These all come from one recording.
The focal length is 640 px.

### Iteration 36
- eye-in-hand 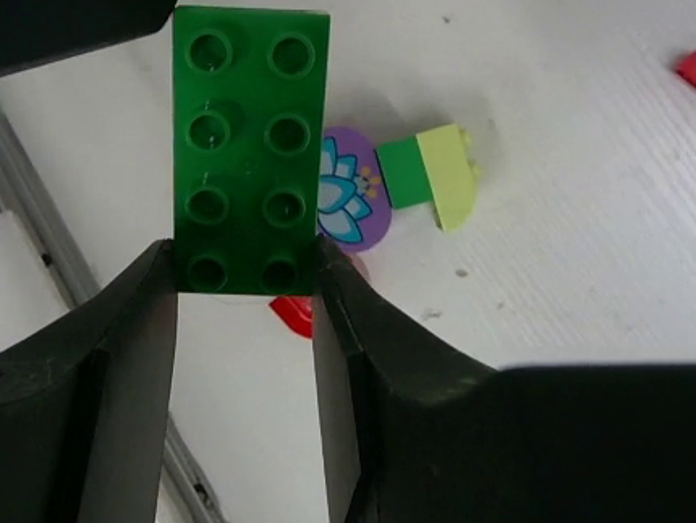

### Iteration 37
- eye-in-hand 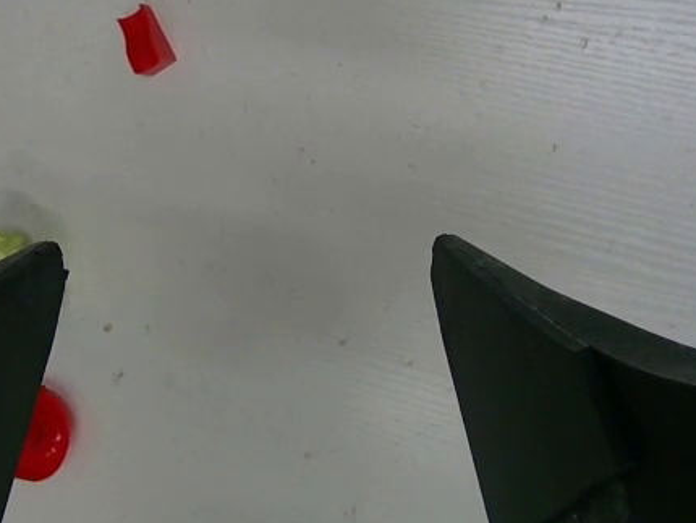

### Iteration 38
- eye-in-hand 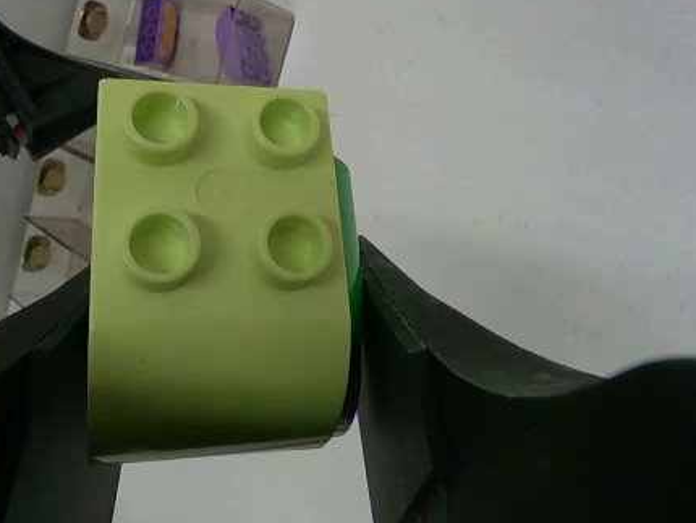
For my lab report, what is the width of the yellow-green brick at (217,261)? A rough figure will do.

That'd be about 4 cm.


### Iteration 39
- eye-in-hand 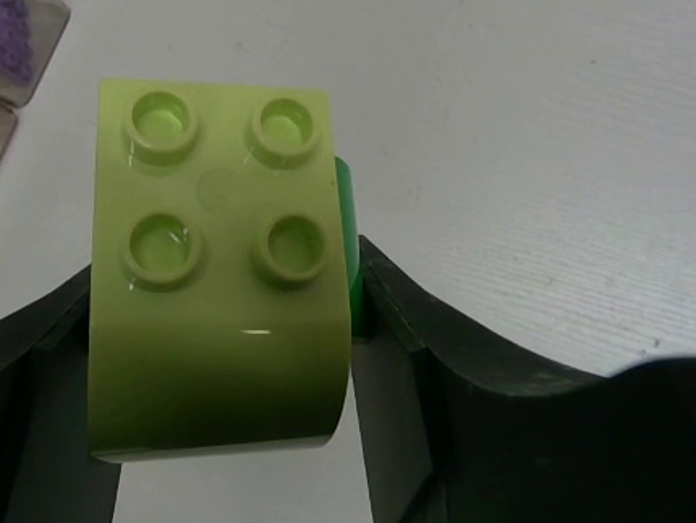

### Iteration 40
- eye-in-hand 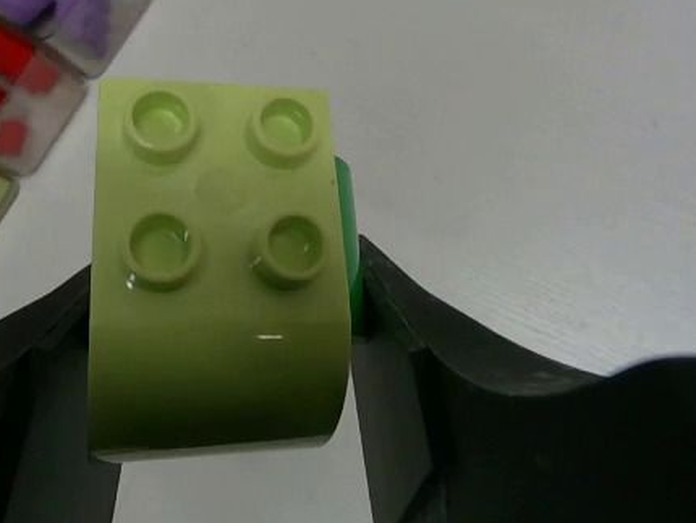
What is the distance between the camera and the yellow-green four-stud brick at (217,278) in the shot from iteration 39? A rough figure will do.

Somewhere near 10 cm.

